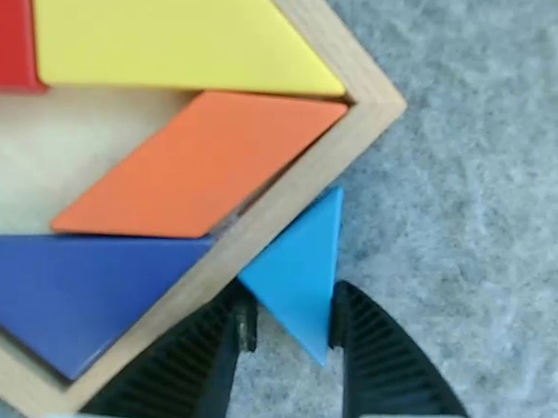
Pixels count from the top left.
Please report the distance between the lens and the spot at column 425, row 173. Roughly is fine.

13 centimetres

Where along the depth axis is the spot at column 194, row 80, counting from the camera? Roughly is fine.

10 centimetres

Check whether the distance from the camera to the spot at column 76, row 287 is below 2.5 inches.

no

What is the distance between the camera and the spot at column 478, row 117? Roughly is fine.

13 centimetres

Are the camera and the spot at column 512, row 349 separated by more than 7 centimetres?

yes

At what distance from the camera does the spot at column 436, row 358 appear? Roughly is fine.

15 centimetres

